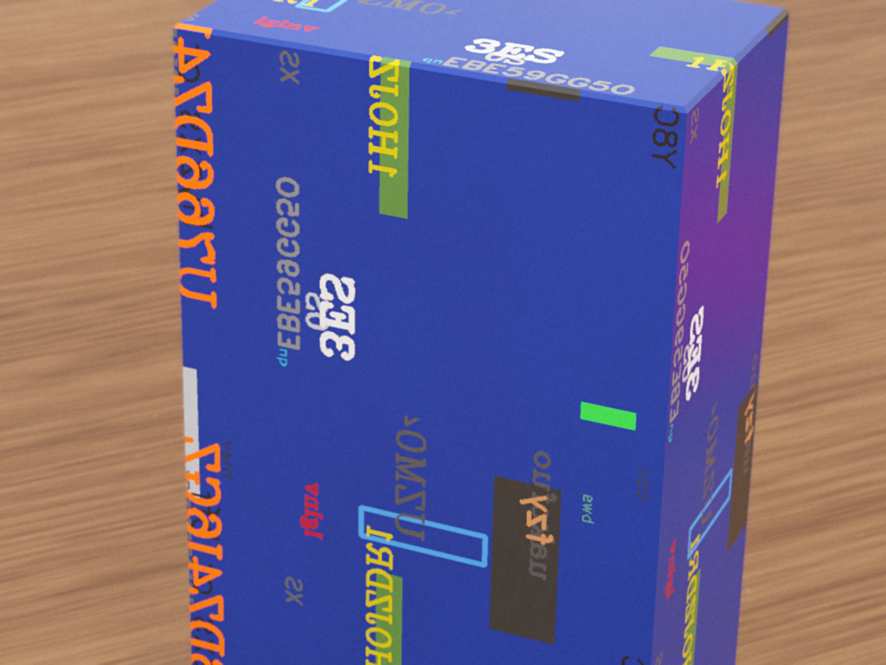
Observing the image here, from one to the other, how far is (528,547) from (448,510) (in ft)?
0.052

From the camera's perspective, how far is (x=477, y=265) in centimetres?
42.2

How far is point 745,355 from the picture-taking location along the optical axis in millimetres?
461

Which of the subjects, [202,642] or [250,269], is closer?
[250,269]

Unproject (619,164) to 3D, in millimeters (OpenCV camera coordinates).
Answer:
(29, -27, 404)

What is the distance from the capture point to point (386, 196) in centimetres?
42.4

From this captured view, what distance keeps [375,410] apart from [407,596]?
0.037 metres

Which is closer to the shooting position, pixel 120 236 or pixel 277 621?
pixel 277 621

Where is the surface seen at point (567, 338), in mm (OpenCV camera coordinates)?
(21, 1, 421)

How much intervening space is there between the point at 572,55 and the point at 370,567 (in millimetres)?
104

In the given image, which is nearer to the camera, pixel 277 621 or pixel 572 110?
pixel 572 110

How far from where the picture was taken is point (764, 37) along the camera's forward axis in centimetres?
43.0

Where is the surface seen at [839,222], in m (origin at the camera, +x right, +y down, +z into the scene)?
(0.124, -0.035, 0.778)

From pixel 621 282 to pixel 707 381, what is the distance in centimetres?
3.6

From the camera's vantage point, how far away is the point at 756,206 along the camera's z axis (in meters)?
0.447

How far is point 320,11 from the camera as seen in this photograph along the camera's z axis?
0.435 meters

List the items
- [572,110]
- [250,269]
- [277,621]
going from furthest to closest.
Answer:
[277,621]
[250,269]
[572,110]

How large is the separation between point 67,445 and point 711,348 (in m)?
0.246

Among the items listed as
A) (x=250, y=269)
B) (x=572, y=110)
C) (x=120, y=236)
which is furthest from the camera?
(x=120, y=236)

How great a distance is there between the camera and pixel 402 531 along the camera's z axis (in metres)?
0.451

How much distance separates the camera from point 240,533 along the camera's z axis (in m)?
0.466

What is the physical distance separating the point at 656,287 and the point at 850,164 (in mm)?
427

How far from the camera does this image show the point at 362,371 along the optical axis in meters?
0.440
